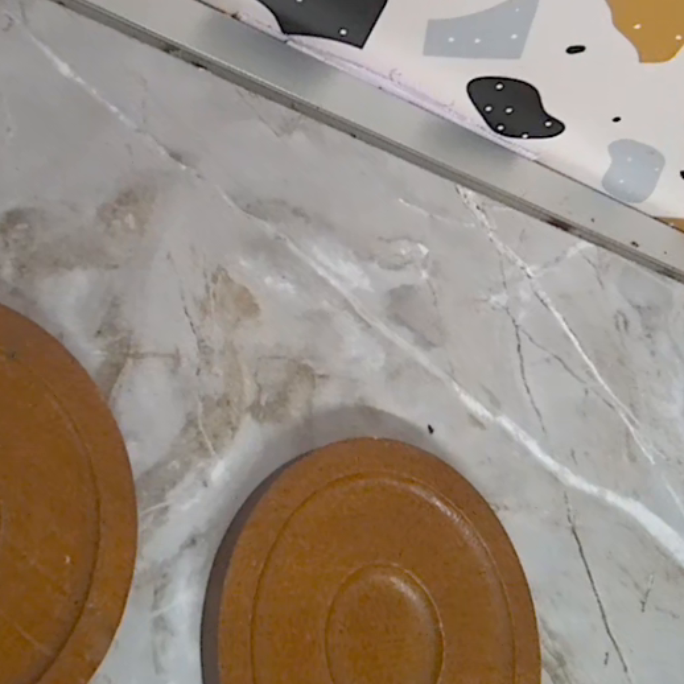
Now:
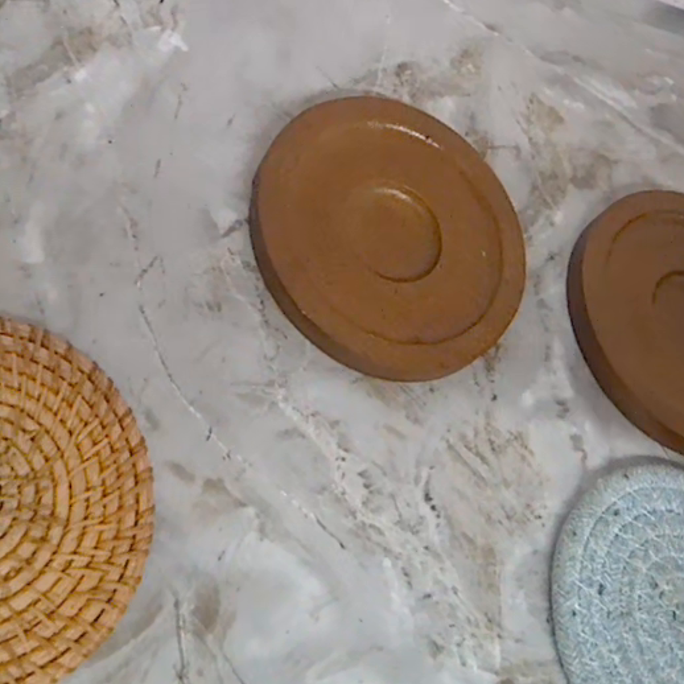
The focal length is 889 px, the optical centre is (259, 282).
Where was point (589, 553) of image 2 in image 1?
out of view
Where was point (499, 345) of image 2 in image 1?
out of view
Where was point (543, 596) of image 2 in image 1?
out of view
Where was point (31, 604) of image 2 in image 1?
out of view
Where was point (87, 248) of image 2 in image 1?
out of view
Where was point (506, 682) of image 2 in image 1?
out of view
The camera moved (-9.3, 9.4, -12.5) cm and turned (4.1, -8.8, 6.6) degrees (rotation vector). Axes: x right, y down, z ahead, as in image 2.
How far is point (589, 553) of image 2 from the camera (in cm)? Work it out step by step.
Same point in image 1: out of view, so can't triangulate
Estimated depth: about 30.9 cm
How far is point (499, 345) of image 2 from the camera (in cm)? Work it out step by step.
Same point in image 1: out of view, so can't triangulate
Estimated depth: about 34.2 cm
